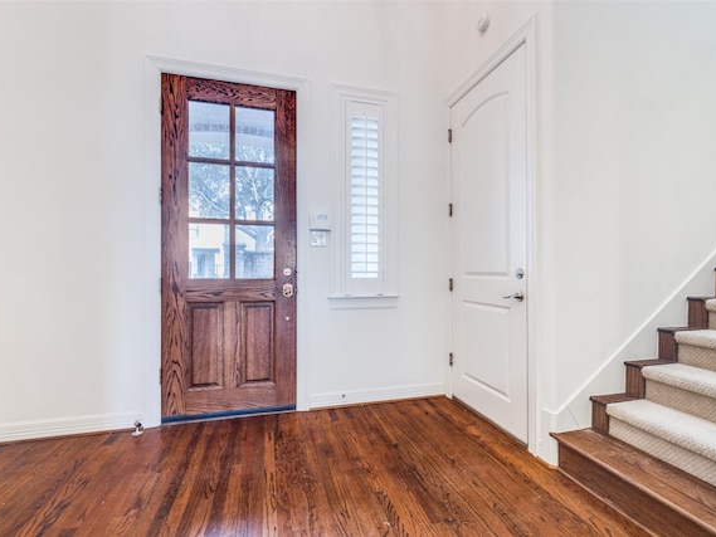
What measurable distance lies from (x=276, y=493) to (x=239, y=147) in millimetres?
2087

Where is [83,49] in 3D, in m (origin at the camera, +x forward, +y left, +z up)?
(2.18, 1.70, 1.36)

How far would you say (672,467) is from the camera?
1.43 m

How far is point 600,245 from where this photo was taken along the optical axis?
5.83 feet

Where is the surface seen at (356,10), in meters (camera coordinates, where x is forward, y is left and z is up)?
(2.59, 0.01, 1.94)

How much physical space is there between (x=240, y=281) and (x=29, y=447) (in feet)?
4.82

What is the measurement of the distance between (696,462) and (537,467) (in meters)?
0.62

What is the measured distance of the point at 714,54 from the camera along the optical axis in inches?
77.4

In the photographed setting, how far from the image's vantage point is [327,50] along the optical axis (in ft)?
8.33

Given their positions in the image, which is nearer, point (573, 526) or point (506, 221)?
point (573, 526)

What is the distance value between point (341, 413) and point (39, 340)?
1922mm

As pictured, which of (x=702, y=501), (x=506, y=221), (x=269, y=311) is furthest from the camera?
(x=269, y=311)

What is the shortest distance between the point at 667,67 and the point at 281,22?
2.44 metres

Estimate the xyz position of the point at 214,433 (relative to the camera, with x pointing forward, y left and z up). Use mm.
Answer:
(2158, 887, -1023)

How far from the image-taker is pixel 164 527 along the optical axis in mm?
1362

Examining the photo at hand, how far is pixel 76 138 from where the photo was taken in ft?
7.10

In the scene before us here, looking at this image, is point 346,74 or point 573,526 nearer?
point 573,526

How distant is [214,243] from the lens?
2.36 metres

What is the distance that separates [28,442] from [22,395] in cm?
27

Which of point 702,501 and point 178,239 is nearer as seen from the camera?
point 702,501

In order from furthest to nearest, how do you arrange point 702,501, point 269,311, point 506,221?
point 269,311 > point 506,221 > point 702,501

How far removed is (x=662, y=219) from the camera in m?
1.89

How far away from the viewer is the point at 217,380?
2355 millimetres
